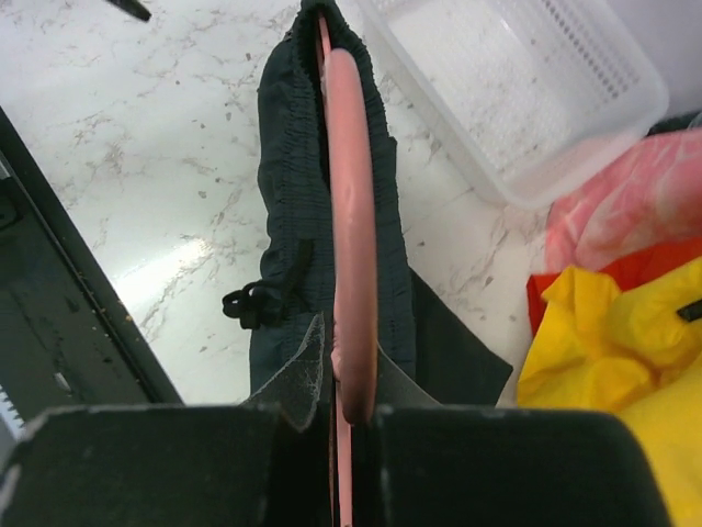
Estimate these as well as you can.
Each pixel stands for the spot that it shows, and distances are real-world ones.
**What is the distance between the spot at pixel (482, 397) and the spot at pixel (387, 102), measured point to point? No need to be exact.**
My estimate is 0.38 m.

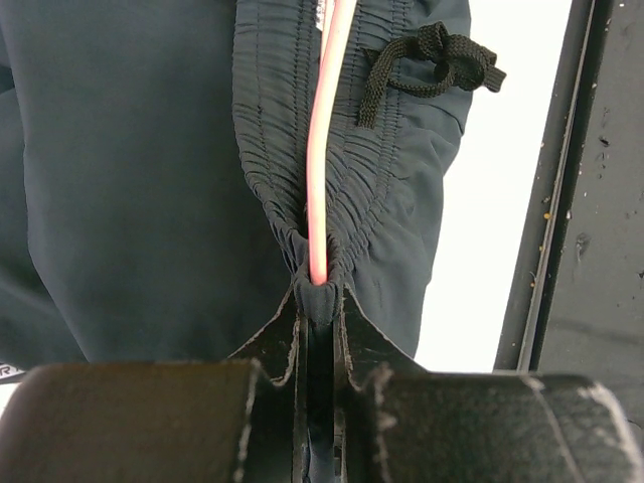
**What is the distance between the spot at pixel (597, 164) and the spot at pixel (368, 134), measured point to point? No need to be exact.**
My estimate is 0.18 m.

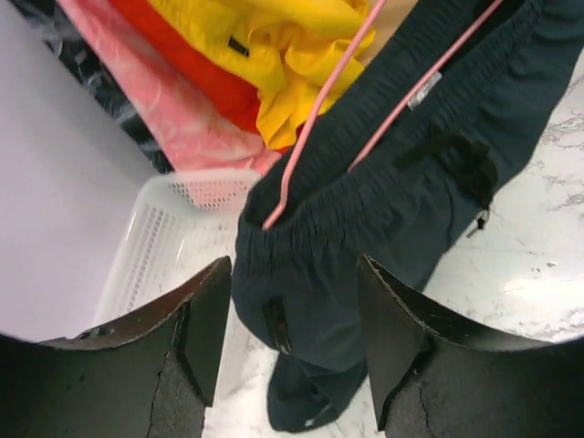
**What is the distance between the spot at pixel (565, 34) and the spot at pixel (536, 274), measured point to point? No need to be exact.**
My estimate is 0.27 m.

